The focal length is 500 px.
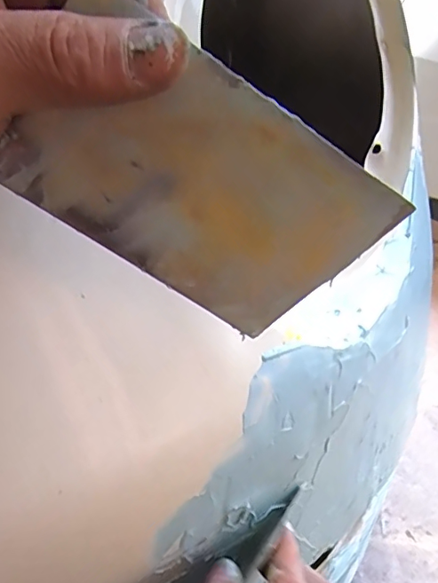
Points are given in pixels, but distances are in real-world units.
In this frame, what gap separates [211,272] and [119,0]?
0.094m

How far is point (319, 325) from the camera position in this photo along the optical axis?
0.318 meters

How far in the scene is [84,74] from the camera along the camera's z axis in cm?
13.7

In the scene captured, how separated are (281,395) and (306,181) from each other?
0.151 m

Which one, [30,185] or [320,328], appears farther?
[320,328]

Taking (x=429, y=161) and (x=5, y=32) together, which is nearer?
(x=5, y=32)

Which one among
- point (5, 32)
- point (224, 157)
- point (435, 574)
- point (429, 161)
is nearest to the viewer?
point (5, 32)

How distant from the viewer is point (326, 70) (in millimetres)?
1109

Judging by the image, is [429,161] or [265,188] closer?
[265,188]

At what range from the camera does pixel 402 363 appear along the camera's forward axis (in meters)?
0.414

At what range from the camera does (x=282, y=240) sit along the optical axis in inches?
7.21

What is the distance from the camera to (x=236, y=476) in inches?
11.34

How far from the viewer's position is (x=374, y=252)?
1.253 ft

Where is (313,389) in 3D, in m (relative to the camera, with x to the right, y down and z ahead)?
(0.056, 0.059, 0.306)

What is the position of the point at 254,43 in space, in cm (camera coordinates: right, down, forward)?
(7.4, -52.1, 104.0)

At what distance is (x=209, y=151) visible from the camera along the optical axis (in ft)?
0.561

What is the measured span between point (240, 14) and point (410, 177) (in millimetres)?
736

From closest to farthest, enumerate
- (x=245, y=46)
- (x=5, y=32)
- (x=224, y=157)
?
(x=5, y=32) → (x=224, y=157) → (x=245, y=46)

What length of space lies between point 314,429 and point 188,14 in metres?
0.264

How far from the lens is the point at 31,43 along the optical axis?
5.15 inches

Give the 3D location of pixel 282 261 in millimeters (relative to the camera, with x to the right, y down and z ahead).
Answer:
(24, -11, 186)

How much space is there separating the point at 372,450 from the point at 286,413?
0.173 m
